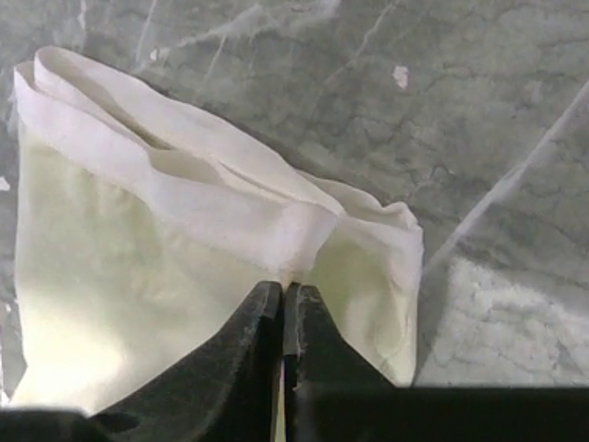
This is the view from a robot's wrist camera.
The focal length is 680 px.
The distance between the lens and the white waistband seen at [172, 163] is 20 centimeters.
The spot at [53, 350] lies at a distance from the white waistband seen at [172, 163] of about 11 centimeters.
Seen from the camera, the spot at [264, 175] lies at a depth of 18 centimeters.
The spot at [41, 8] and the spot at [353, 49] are 12 centimeters apart.
